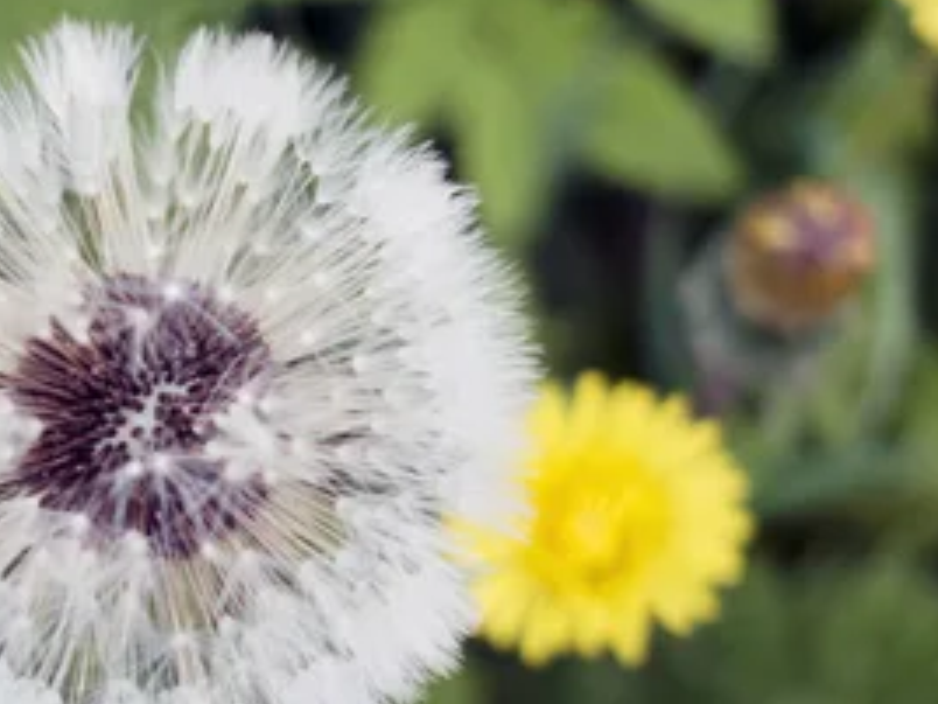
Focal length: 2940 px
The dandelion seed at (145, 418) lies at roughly 0.171 m from the camera.
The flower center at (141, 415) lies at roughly 0.171 m from the camera.
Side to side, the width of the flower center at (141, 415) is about 0.015 m.
